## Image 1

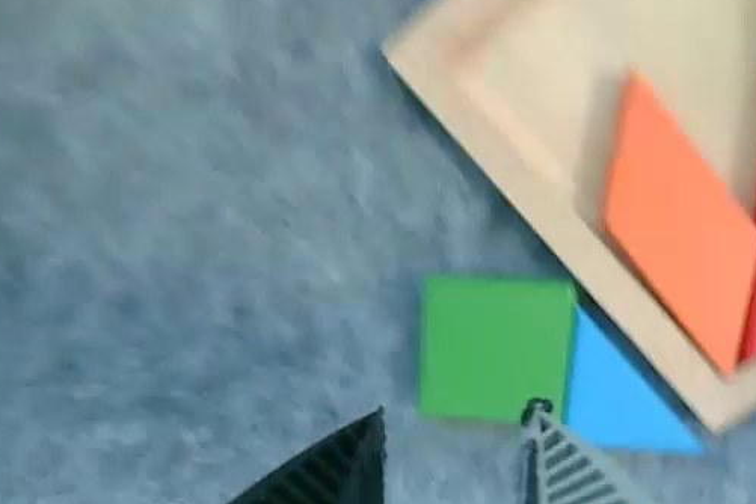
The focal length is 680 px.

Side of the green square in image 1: right.
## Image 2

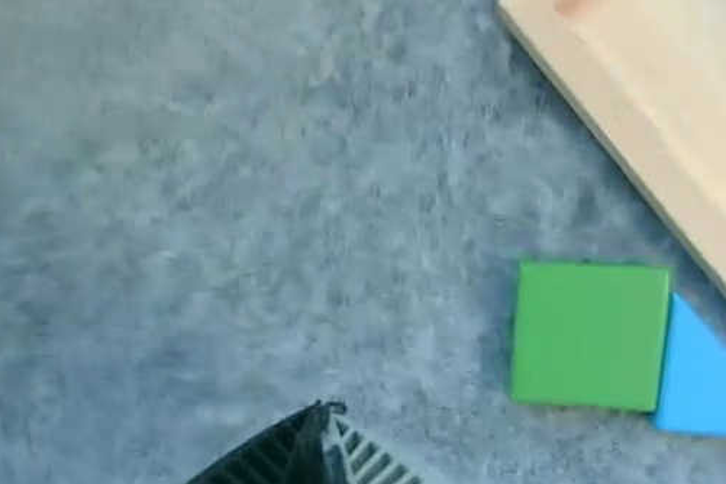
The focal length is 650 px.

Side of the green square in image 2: right.
